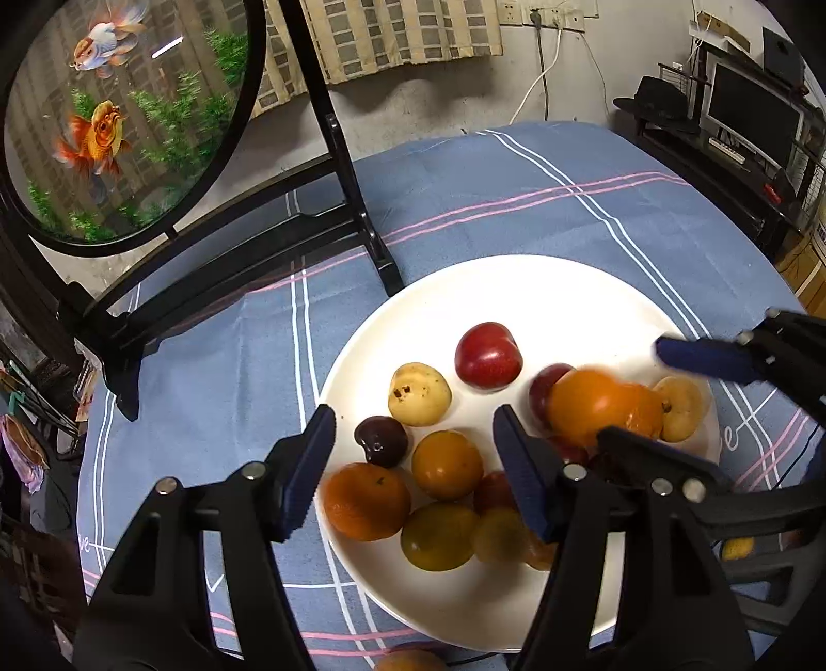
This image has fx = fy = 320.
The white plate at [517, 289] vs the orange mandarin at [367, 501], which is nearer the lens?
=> The orange mandarin is nearer.
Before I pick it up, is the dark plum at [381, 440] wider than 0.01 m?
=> Yep
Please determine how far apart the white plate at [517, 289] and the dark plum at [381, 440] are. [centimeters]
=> It comes to 14.2 cm.
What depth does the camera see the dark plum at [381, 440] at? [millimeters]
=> 169 mm, roughly.
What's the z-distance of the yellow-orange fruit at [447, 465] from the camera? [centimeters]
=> Roughly 14.4 cm.
